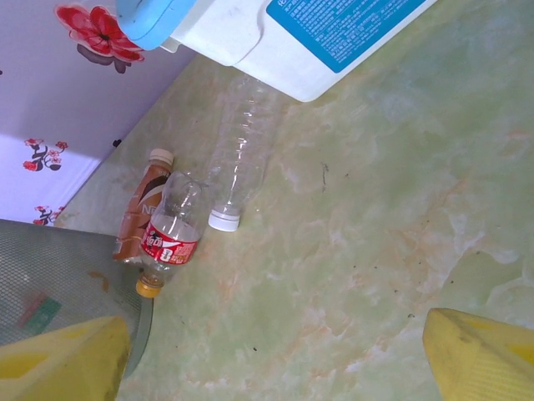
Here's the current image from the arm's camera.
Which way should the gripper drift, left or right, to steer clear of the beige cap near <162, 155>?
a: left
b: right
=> b
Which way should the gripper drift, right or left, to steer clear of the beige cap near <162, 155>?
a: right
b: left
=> a
